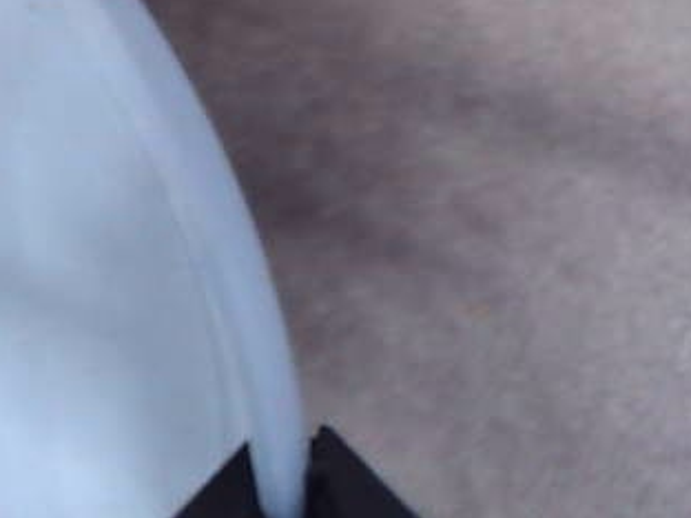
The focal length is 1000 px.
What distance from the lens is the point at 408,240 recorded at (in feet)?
0.741

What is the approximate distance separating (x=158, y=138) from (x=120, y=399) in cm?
6.2

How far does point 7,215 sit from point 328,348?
0.323 ft

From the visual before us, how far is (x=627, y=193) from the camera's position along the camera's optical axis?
0.690ft

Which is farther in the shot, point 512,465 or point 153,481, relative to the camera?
point 512,465

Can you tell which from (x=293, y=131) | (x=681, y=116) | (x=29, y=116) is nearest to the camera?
(x=29, y=116)

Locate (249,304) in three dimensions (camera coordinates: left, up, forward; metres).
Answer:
(0.011, -0.005, 0.110)

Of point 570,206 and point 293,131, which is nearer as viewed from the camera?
point 570,206

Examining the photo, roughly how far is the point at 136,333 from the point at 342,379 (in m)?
0.093

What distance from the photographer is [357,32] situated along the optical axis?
22.6 centimetres

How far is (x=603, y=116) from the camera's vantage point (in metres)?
0.211

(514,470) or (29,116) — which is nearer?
(29,116)

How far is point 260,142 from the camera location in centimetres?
23.8

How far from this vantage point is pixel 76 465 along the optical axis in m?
0.165

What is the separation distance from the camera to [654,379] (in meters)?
0.213

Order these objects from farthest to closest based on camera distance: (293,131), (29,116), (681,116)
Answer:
(293,131), (681,116), (29,116)

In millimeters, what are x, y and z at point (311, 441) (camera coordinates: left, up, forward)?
(4, -23, 124)

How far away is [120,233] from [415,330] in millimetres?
98

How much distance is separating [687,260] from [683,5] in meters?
0.051

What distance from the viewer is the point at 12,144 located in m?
0.149

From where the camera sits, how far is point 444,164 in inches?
8.72

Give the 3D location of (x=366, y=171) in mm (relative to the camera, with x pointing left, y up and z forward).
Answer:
(-5, 20, 229)

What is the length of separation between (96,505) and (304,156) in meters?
0.101
